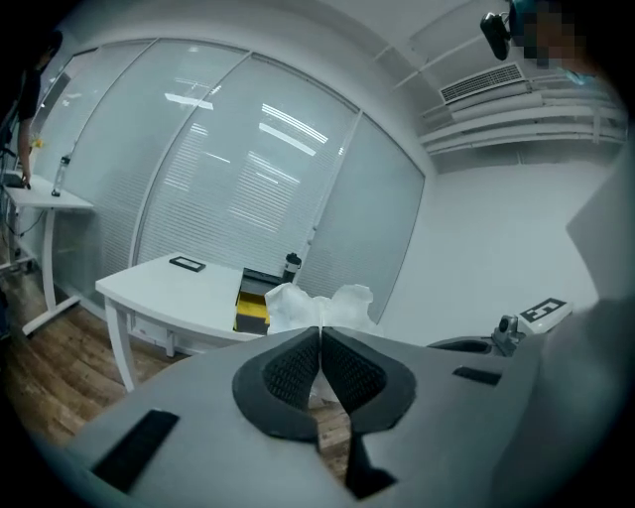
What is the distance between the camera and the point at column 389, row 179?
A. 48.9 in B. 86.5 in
A
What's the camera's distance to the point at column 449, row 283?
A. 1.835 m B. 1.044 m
B
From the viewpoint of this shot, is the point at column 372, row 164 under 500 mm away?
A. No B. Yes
A
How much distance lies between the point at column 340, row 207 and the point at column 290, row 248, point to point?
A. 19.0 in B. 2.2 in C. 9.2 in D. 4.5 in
A
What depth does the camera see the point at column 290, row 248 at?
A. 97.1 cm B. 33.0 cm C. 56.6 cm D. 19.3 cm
A
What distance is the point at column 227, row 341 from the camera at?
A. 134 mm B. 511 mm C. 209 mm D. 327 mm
D
